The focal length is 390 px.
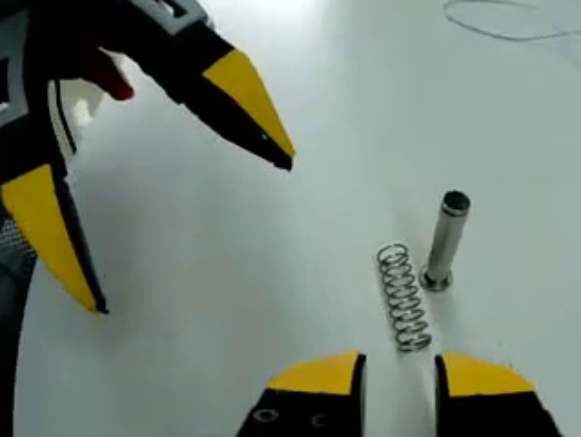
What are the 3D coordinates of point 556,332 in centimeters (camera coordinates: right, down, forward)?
(12.2, 6.0, 14.7)

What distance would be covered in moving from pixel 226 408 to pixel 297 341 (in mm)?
46

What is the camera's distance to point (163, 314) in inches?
7.36

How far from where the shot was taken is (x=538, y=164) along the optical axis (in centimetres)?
21.8

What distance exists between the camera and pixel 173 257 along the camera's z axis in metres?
0.209

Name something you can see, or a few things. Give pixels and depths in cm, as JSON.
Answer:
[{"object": "spring", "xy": [399, 297], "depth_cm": 17.2}]

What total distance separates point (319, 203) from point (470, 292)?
9.8 cm

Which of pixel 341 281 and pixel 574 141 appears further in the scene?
pixel 574 141

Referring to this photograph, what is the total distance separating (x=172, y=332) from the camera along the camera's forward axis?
0.180 m

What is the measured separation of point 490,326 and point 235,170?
0.581 feet

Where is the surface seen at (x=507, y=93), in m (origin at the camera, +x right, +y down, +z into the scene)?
(0.182, -0.107, 0.276)

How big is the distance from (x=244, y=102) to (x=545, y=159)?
0.212 meters

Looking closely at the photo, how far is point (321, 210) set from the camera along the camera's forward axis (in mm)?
218

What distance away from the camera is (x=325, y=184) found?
9.09 inches

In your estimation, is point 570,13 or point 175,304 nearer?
point 175,304

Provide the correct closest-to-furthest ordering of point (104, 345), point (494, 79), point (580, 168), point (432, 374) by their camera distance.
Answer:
point (432, 374)
point (104, 345)
point (580, 168)
point (494, 79)

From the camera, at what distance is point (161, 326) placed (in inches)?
7.19

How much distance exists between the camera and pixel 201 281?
19.7 centimetres
